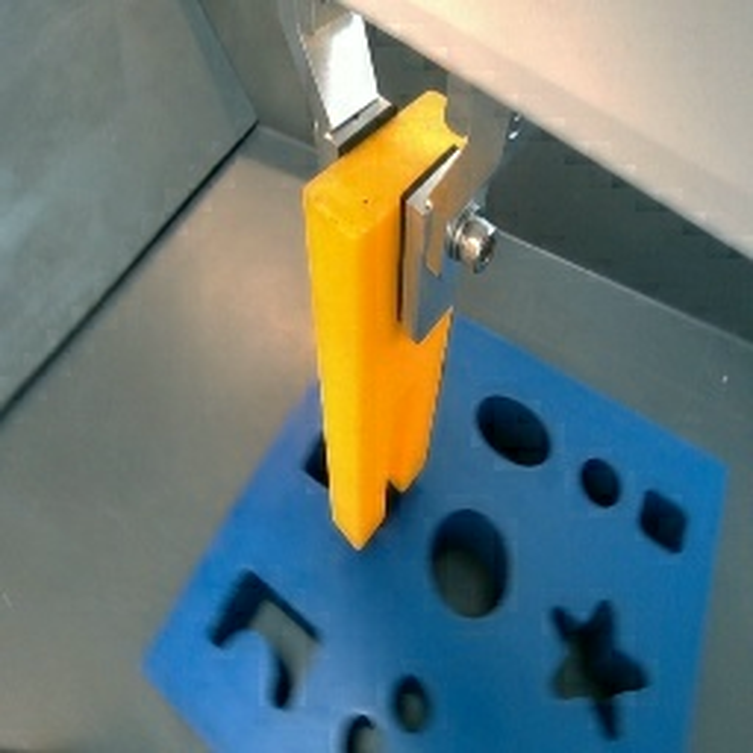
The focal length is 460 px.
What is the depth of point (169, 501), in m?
0.312
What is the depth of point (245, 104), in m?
0.482
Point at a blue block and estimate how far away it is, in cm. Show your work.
Position in the image: (575, 536)
Edge pixels: (219, 535), (716, 535)
Size in pixels = 716 - 219 = 497 px
True size ≈ 26.3 cm
Depth = focal length * true size / size in pixels = 460 * 26.3 / 497 = 24.3 cm
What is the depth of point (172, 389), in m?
0.352
